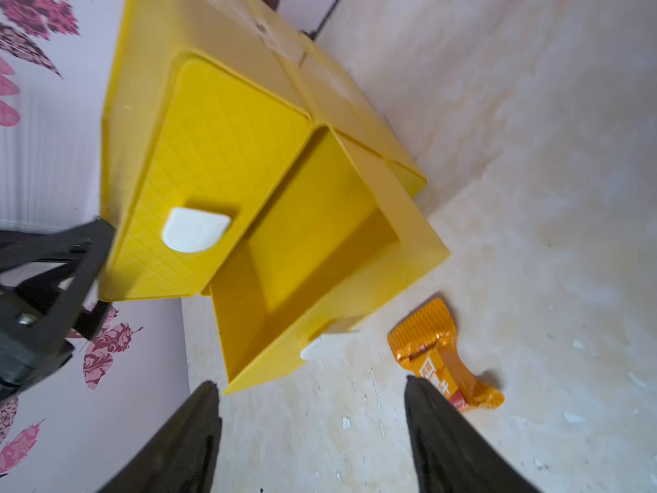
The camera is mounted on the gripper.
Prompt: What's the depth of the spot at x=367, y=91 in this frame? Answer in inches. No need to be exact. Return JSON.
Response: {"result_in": 13}

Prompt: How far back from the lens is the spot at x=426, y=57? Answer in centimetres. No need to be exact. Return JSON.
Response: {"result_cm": 28}

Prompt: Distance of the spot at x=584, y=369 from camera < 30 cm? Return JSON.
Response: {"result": true}

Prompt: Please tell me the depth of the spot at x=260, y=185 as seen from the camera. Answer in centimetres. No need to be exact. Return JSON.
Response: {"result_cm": 17}

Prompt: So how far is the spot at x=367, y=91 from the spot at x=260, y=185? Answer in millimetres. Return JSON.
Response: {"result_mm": 224}

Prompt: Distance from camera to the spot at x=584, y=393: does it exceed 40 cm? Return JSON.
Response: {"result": false}

